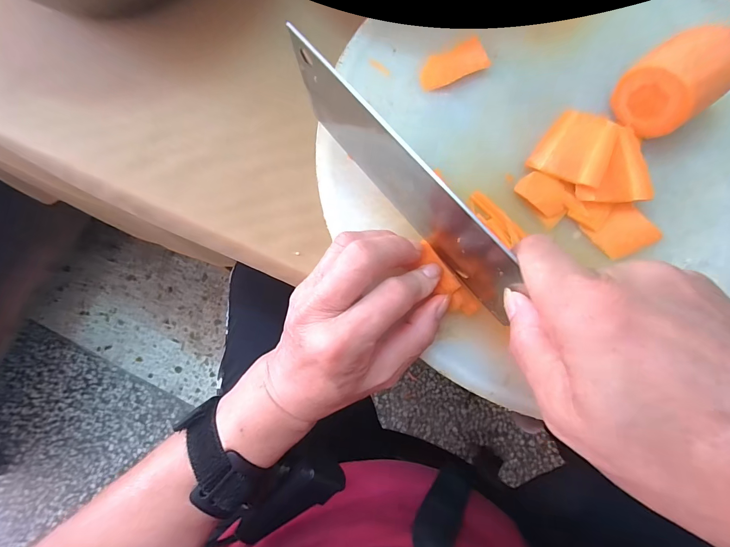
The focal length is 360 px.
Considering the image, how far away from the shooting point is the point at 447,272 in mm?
211

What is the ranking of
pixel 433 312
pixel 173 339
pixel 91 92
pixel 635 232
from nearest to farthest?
pixel 433 312, pixel 635 232, pixel 91 92, pixel 173 339

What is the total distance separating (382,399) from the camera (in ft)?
2.929

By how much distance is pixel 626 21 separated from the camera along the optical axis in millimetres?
260

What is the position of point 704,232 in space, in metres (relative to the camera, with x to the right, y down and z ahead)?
(0.215, -0.026, 0.226)

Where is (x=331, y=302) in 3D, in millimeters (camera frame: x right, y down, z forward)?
(-16, 15, 176)

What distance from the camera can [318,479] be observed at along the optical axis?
233 mm

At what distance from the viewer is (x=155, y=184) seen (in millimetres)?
245

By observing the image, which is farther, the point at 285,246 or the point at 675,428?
the point at 285,246

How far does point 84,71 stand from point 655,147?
40.5 centimetres

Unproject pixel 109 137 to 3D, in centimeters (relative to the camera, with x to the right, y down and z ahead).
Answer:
(-18.0, -9.6, 25.1)

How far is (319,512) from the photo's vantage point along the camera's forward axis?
0.920 ft

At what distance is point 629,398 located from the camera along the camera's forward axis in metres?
0.099

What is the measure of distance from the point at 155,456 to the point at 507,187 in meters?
0.278

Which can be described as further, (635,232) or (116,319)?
(116,319)

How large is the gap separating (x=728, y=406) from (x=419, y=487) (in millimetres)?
254

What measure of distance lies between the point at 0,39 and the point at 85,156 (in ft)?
0.419

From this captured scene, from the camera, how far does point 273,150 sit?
0.245 m

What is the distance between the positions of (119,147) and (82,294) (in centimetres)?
93.8

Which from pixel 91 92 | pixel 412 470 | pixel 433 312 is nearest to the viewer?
pixel 433 312

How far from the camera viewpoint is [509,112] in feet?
0.798

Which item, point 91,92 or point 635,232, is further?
point 91,92

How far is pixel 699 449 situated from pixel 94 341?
1177 mm
